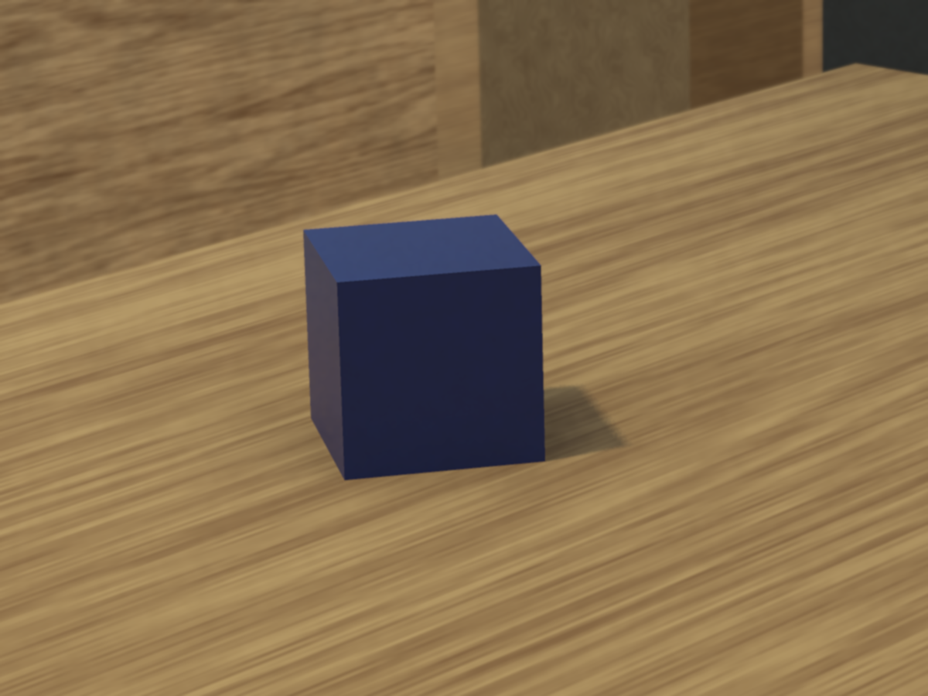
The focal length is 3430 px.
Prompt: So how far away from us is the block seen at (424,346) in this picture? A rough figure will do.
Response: 629 mm or so.

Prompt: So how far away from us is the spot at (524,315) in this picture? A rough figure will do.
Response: 631 mm or so.

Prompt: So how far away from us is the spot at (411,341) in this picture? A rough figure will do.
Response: 628 mm or so.

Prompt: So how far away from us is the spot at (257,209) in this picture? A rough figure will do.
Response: 1854 mm or so.

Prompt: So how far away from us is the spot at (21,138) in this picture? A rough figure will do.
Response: 1725 mm or so.

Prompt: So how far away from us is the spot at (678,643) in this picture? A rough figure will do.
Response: 553 mm or so.

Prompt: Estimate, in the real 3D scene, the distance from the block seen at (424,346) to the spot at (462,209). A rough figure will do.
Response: Roughly 191 mm.

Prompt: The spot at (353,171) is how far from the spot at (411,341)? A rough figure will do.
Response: My estimate is 1277 mm.

